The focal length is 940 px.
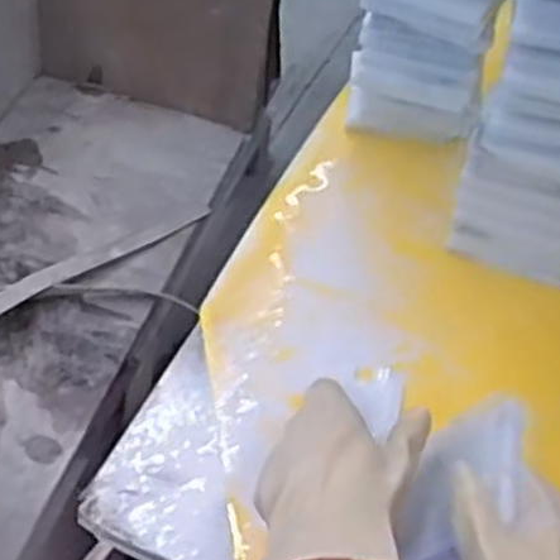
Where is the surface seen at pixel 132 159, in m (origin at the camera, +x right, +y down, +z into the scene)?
(-0.254, -0.205, 1.597)

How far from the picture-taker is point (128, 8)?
1.616 m

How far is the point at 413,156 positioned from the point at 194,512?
0.387 metres

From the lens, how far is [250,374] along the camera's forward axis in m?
0.699

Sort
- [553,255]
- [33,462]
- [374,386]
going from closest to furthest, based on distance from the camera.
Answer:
[374,386]
[553,255]
[33,462]

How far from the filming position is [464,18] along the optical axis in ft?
2.407

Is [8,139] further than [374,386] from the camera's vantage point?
Yes

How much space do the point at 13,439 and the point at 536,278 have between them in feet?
2.544

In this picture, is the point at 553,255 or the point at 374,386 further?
the point at 553,255

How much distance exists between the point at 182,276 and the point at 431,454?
0.895 m

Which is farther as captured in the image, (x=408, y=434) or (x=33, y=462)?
(x=33, y=462)

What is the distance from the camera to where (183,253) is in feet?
4.915

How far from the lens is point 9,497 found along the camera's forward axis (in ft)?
3.897

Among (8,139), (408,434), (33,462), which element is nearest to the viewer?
(408,434)

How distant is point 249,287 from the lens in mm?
738

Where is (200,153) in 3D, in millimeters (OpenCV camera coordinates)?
(-138, -217, 1616)

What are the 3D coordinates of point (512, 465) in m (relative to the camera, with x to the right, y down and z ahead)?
(0.134, 0.108, 0.547)

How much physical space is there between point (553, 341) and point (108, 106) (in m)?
1.134

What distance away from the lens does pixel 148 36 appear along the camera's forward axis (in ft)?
5.369

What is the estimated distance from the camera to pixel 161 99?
1699 millimetres

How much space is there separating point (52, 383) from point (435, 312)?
688 mm

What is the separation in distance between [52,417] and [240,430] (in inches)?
26.13

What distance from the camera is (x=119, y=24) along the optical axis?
164.0cm
